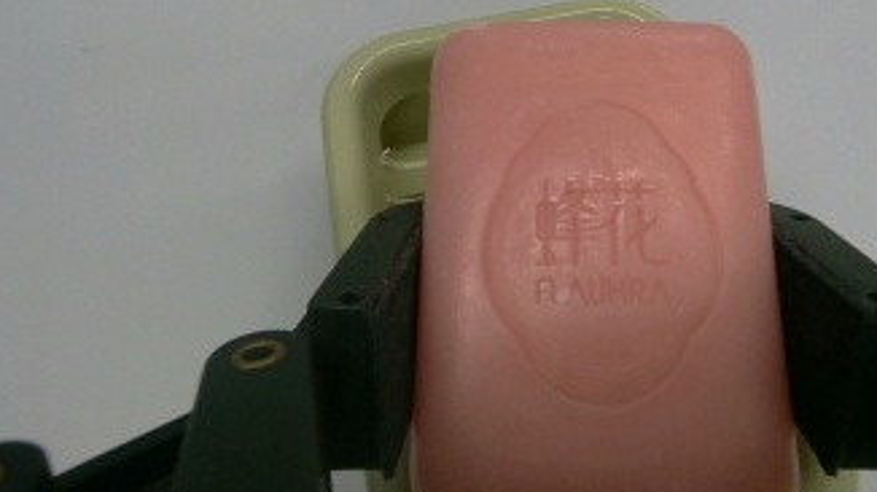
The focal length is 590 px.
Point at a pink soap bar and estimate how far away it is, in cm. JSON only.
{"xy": [601, 404], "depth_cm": 7.5}
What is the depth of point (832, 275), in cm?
7.4
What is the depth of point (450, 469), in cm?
7.5
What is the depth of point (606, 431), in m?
0.074
